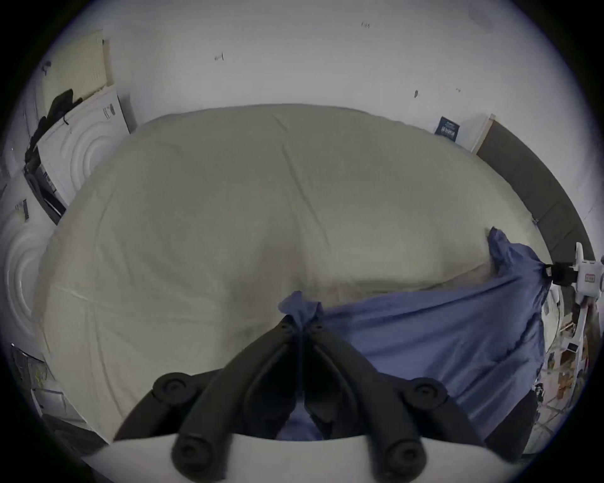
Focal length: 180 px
How far off is point (303, 92) from point (281, 136) in inches?
20.3 in
Report the depth value at point (344, 277). Measure in inches.
7.7 in
If you stretched a string from point (359, 273) straight to point (344, 277), how long would it be in inches?
0.8 in
Camera-to-point (238, 279) range in inches?
7.3 in
What distance is point (351, 301) from the camera at in inches?
7.2 in
12 in: is point (303, 92) farther than that from the camera? True or false?
True
How far back from point (214, 307) is point (281, 136) along the optical axis in inches?
8.7 in
